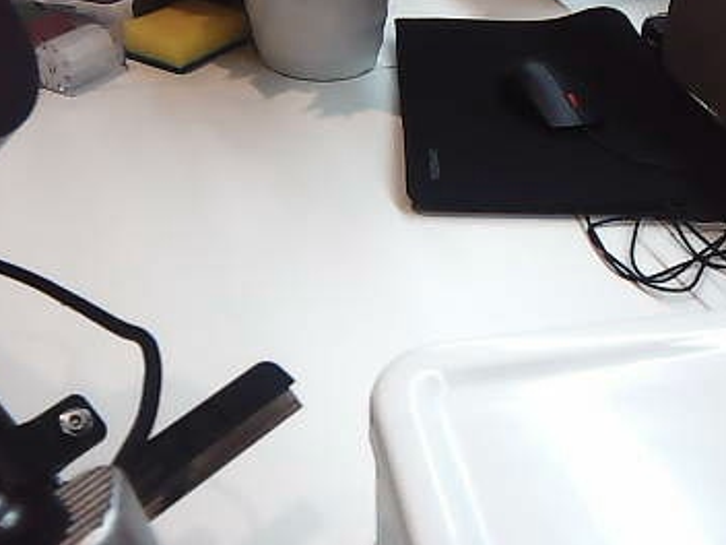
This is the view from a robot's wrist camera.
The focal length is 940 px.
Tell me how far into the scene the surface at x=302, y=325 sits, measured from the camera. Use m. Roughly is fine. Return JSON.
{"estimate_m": 0.61}
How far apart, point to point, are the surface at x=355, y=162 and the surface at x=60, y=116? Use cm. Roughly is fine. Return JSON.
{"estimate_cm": 26}
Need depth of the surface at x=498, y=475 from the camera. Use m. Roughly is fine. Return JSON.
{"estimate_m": 0.17}
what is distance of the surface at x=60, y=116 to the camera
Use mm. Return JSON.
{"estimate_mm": 853}
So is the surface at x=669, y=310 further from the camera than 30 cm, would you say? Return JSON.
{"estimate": true}
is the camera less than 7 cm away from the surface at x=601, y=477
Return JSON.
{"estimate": false}
